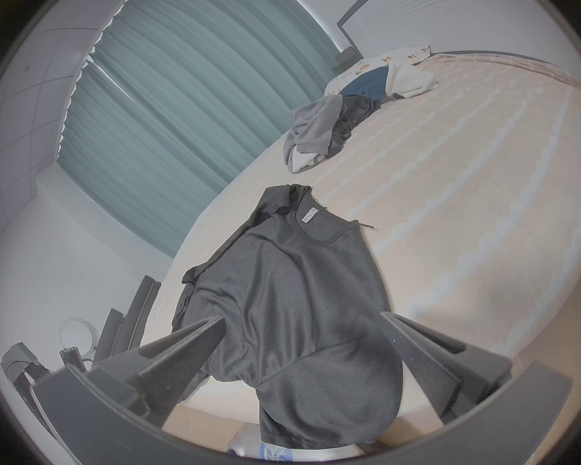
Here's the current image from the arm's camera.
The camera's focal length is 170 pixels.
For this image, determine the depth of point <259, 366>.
0.166 metres, roughly.

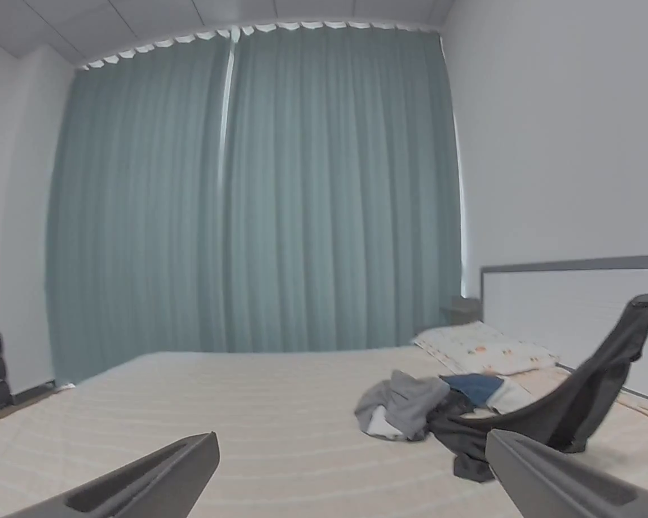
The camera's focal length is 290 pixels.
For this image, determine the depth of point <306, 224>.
1.965 metres, roughly.

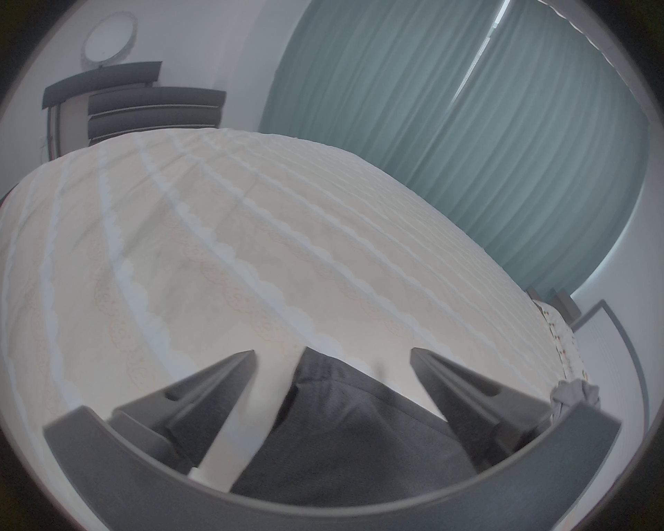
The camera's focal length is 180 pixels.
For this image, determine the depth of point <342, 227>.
0.245 metres, roughly.

